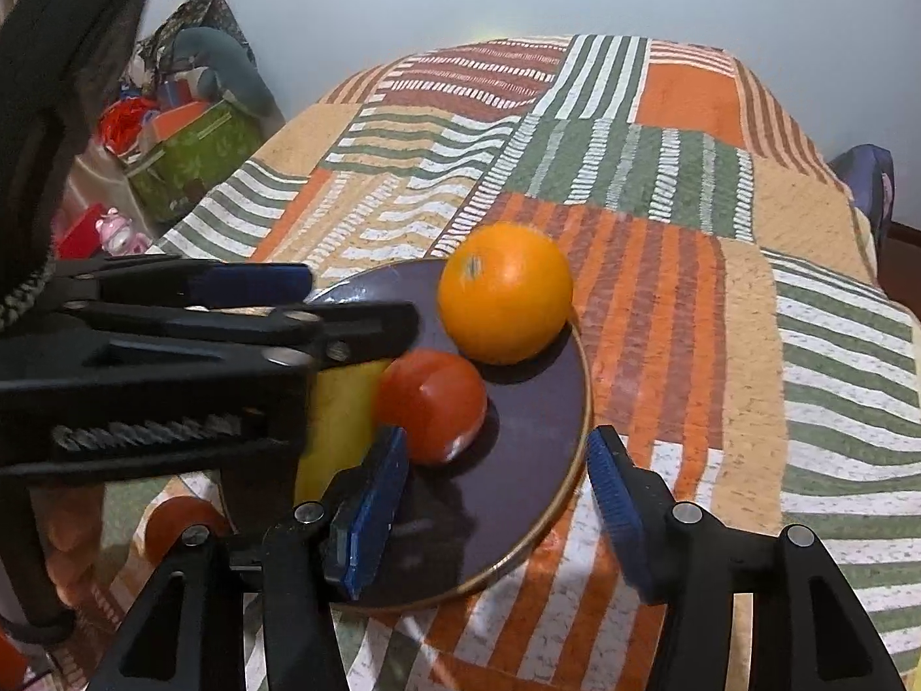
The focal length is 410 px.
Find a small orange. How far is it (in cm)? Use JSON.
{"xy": [504, 289], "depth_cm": 16.1}
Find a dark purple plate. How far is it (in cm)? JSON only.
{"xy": [468, 519], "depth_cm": 14.4}
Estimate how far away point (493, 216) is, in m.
0.284
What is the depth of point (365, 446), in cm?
15.0
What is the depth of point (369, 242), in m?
0.289
